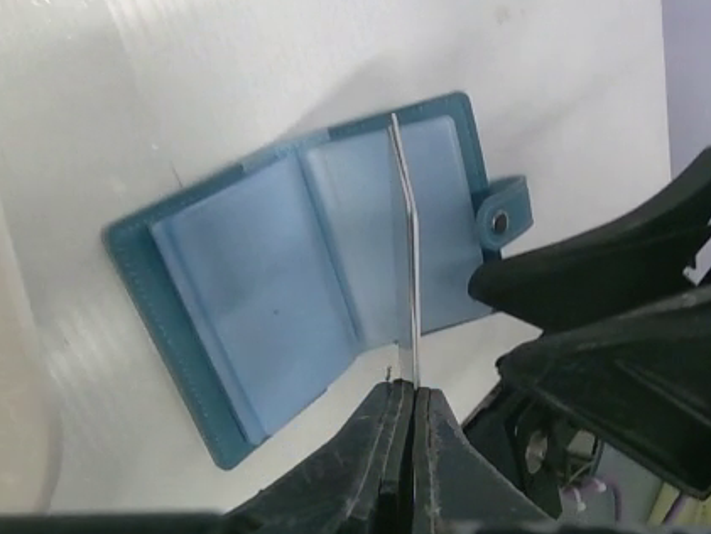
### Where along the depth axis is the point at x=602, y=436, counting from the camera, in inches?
Approx. 8.1 in.

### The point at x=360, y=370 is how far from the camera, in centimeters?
Approx. 31.3 cm.

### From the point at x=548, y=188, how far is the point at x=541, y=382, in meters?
Approx. 0.263 m.

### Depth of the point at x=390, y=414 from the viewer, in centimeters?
Approx. 11.8 cm.

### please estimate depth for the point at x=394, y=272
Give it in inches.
Approx. 11.4 in.

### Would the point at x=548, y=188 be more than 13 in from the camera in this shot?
Yes.

